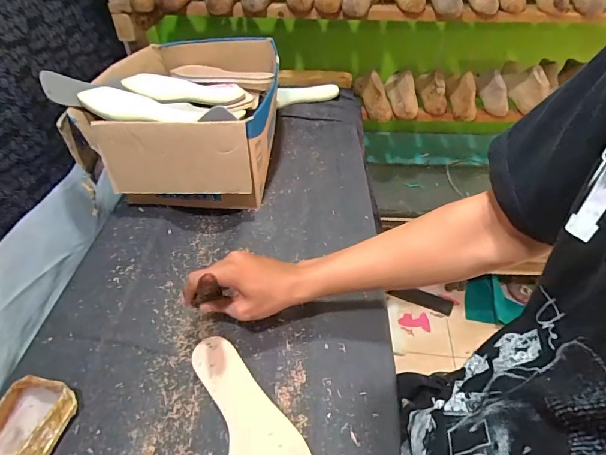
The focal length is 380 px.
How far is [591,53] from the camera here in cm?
103.9

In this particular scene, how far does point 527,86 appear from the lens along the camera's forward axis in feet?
3.162

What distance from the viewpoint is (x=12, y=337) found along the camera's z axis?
2.421ft

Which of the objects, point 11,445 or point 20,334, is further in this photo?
point 20,334

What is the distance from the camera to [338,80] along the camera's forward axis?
1.060m

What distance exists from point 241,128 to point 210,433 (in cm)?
39.7

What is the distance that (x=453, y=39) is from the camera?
3.865 ft

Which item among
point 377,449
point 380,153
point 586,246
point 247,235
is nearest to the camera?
point 586,246

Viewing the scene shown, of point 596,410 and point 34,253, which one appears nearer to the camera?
point 596,410

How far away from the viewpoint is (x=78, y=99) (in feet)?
2.120

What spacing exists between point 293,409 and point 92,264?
38.7cm

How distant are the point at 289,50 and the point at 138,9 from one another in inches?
20.82

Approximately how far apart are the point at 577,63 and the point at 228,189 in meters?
1.081

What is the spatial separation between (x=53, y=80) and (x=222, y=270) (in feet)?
1.537

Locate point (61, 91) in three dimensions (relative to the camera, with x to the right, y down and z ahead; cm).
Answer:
(-40.3, -22.7, 62.9)

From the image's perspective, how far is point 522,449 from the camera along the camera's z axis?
0.240m

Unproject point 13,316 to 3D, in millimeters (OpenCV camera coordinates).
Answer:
(-572, 175, 744)

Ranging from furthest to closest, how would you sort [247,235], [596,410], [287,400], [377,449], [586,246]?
[247,235], [287,400], [377,449], [586,246], [596,410]

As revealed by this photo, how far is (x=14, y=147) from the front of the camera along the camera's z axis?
2.282ft

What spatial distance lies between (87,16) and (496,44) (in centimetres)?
113.4

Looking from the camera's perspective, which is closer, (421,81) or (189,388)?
(189,388)

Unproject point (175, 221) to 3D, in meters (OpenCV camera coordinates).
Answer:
(-0.230, -0.011, 0.684)

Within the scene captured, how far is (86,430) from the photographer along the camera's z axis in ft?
1.409
